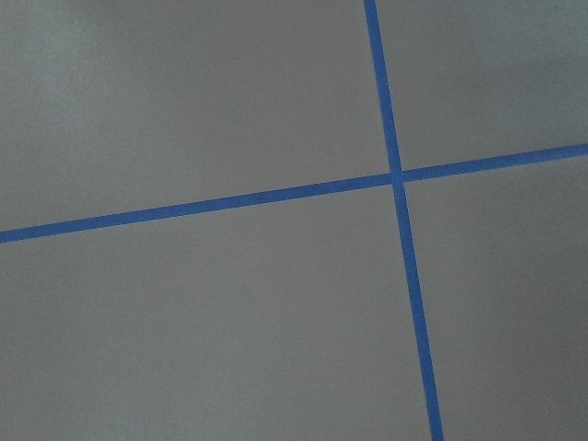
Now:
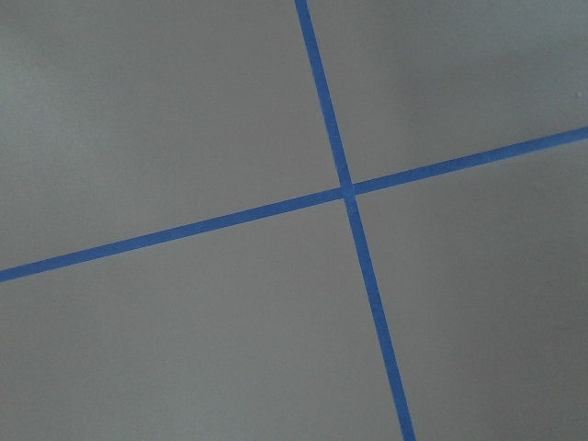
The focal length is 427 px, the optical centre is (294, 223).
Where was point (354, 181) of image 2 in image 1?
[404, 168]
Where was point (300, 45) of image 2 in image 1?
[362, 29]
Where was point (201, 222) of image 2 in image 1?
[248, 195]
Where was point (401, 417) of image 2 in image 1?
[430, 405]
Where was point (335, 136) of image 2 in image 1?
[389, 122]
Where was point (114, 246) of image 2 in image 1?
[158, 211]
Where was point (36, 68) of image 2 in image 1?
[95, 27]
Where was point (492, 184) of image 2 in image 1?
[541, 183]
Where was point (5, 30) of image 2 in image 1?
out of view
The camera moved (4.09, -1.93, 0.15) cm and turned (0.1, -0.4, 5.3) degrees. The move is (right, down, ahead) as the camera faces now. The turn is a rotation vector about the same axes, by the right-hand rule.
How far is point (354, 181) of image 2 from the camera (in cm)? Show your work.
Same point in image 1: (404, 168)
Lens distortion: small
Without the rotation = (404, 168) rotated by (-0.1, 0.4, -5.3) degrees = (402, 159)
Shift in x = 402 - 354 = 48 px
Pixels from centre = 402 - 294 = 108 px
Depth = (focal length * move right - pixels from centre * move ahead) / shift = (427 * 4.09 - 108 * 0.15) / 48 = (1746.43 - 16.2) / 48 = 1730.23 / 48 = 36.0 cm
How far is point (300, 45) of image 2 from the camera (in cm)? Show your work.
Same point in image 1: (362, 29)
Lens distortion: small
Without the rotation = (362, 29) rotated by (-0.1, 0.4, -5.3) degrees = (347, 24)
Shift in x = 347 - 300 = 47 px
Pixels from centre = 347 - 294 = 53 px
Depth = (focal length * move right - pixels from centre * move ahead) / shift = (427 * 4.09 - 53 * 0.15) / 47 = (1746.43 - 7.95) / 47 = 1738.48 / 47 = 37.0 cm
